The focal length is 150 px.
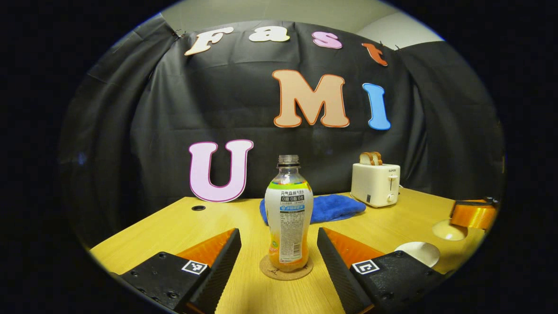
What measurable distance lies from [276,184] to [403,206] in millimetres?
514

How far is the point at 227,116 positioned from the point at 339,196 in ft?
1.843

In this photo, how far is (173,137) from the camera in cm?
55.7

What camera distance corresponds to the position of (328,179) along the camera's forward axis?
653 millimetres

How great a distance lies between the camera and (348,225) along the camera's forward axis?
320mm

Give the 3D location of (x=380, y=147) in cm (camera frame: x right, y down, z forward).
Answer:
(51.6, -6.2, 64.7)

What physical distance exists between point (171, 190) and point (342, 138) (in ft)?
2.737

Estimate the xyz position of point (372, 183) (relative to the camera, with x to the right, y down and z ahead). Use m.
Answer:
(0.305, 0.094, 0.420)

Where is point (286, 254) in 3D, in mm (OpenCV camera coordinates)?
(9, 144, 160)

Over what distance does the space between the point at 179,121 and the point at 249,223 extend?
0.566 meters

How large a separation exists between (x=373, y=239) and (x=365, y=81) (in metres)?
0.844

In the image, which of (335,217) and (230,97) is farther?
(230,97)

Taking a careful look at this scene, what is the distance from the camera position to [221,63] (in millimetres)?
583

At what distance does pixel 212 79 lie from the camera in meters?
0.581

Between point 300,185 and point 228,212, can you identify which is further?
point 228,212

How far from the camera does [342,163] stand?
657 millimetres

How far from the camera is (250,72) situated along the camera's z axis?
1.977 feet

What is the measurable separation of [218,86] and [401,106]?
100.6 centimetres

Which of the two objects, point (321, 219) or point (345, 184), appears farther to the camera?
point (345, 184)

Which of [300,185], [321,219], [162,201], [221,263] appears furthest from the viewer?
[162,201]

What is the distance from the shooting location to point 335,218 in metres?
0.365

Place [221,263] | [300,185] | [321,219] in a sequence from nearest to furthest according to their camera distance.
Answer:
[221,263] → [300,185] → [321,219]

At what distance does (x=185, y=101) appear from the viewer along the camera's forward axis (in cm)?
56.4
